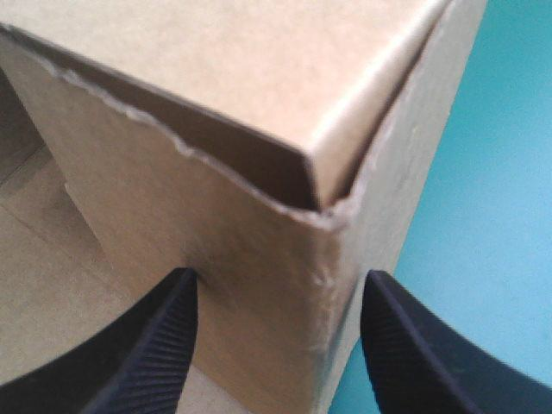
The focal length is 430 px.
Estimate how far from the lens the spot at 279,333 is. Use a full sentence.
The spot at 279,333 has a depth from the camera of 11.6 centimeters.
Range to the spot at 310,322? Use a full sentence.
Looking through the camera, the spot at 310,322 is about 9.9 centimeters away.
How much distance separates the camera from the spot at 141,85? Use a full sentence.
The camera sees the spot at 141,85 at a depth of 8.0 centimeters.
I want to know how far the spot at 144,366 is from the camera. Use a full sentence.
In camera coordinates, the spot at 144,366 has a depth of 7.8 centimeters.
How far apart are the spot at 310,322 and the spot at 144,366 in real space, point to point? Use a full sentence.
The direct distance between the spot at 310,322 and the spot at 144,366 works out to 3.8 centimeters.
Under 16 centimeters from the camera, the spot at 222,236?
yep
